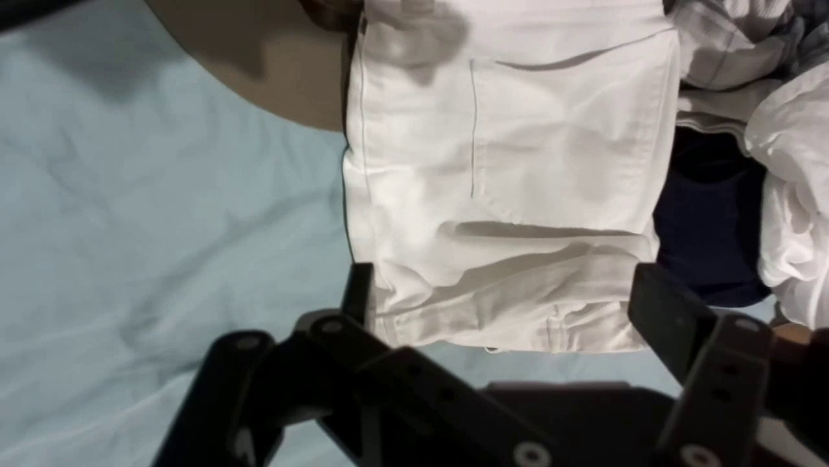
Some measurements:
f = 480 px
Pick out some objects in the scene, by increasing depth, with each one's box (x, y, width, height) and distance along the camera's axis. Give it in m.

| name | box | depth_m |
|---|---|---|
| white cloth | [745, 64, 84, 265] | 0.299 |
| brown round object | [147, 0, 209, 131] | 0.304 |
| gray plaid shirt | [668, 0, 161, 90] | 0.337 |
| white cloth | [343, 0, 336, 352] | 0.354 |
| navy blue cloth | [654, 128, 116, 179] | 0.399 |

